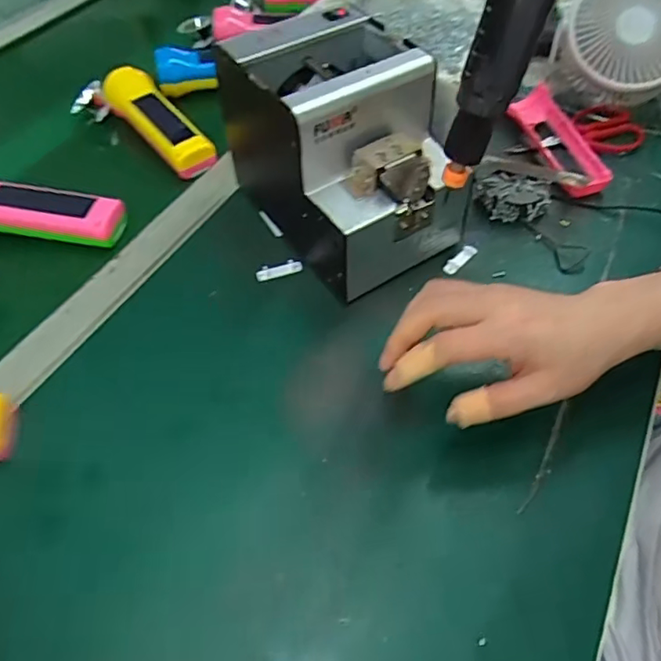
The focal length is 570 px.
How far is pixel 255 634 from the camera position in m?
0.328

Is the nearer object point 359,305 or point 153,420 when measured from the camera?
point 153,420

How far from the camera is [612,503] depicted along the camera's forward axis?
1.163 feet

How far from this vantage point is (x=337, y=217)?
404 millimetres

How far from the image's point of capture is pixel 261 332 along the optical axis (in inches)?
17.80

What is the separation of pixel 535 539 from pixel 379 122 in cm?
30.1

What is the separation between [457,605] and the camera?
33.0cm

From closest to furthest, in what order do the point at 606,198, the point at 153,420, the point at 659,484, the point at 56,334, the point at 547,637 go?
the point at 547,637
the point at 659,484
the point at 153,420
the point at 56,334
the point at 606,198

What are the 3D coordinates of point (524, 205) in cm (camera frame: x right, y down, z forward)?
(16.7, -10.8, 48.8)

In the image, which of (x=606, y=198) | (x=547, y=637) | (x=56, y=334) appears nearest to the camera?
(x=547, y=637)

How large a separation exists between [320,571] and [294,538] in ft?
0.080

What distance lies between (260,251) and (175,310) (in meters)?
0.092

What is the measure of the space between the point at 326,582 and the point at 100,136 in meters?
0.529

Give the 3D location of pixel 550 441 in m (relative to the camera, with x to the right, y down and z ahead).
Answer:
(0.147, 0.073, 0.383)

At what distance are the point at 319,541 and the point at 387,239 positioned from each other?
21.4 cm

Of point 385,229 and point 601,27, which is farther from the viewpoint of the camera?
point 601,27

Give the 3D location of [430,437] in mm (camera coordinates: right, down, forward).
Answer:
(67, 71, 388)

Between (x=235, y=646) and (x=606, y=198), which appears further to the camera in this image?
(x=606, y=198)

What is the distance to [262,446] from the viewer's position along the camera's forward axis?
390 millimetres

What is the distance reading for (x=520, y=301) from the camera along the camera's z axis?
0.349 meters

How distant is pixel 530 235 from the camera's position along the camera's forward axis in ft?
1.618

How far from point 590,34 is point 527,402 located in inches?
15.97

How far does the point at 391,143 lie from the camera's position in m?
0.411
